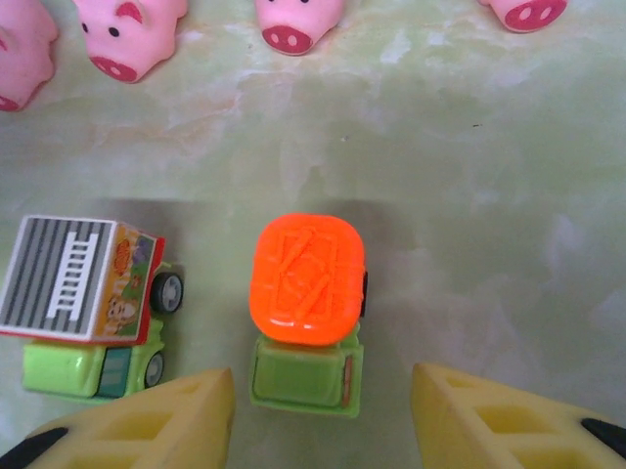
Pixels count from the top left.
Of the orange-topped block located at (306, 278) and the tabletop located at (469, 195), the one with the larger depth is the tabletop.
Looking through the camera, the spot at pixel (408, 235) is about 4.6 inches away.
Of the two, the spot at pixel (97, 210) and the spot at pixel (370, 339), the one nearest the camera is the spot at pixel (370, 339).
